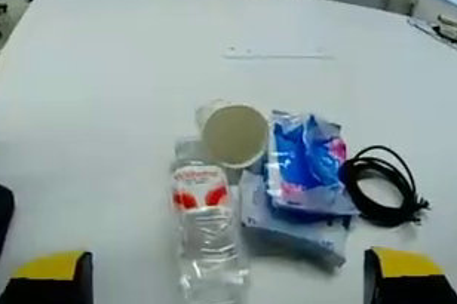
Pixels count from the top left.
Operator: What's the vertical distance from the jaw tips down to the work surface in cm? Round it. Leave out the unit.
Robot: 14
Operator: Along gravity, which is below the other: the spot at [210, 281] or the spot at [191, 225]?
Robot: spot at [210, 281]
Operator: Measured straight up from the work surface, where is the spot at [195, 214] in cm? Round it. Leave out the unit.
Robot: 5
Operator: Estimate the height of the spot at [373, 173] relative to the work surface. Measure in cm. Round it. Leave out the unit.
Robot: 0
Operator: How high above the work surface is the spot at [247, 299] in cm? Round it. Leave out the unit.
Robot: 0
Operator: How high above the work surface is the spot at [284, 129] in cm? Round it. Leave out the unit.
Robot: 3
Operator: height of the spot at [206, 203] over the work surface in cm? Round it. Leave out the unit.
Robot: 6
